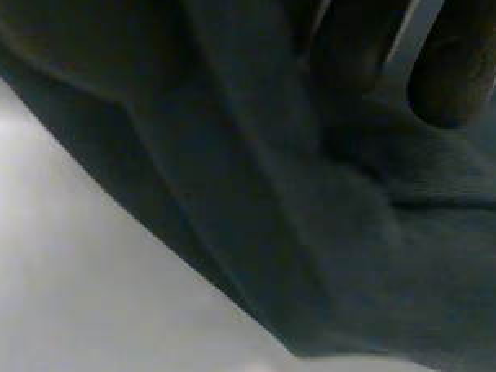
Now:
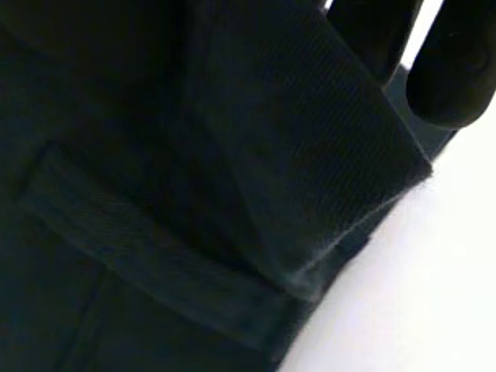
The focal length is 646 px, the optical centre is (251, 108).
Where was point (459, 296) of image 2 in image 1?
out of view
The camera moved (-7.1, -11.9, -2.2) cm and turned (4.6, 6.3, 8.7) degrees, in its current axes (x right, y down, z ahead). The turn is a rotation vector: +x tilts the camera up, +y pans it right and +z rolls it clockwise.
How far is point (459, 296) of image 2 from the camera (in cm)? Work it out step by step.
Same point in image 1: out of view, so can't triangulate
Estimated depth ≈ 28.4 cm
